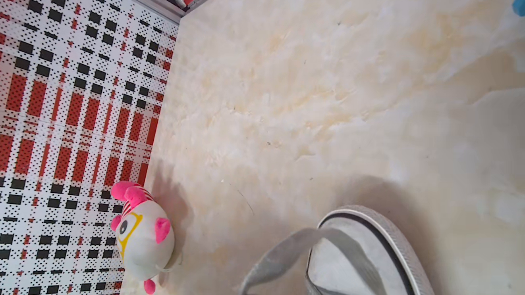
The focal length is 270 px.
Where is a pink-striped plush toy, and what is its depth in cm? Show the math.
Position in the image: (143, 229)
Opposite edges: (119, 243), (170, 225)
Apparent size = sqrt((170 - 119)^2 + (243 - 225)^2) = 54 px
True size: about 9.0 cm
Distance = focal length * true size / apparent size = 270 * 9.0 / 54 = 45.0 cm
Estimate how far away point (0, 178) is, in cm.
54.2
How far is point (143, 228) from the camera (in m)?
0.424
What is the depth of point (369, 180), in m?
0.221
